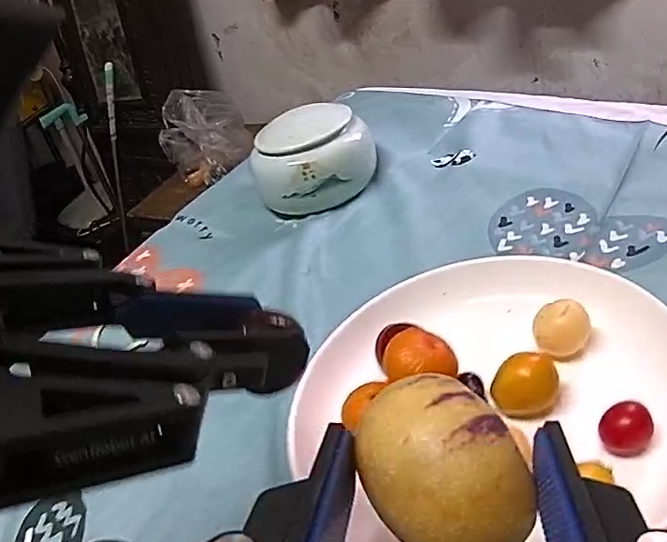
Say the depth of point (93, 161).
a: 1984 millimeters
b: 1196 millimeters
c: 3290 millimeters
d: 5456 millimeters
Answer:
a
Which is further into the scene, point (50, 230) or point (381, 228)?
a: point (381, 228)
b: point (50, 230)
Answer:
b
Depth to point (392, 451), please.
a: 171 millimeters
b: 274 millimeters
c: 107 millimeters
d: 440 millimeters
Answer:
c
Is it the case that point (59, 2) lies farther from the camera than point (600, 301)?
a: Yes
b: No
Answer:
a
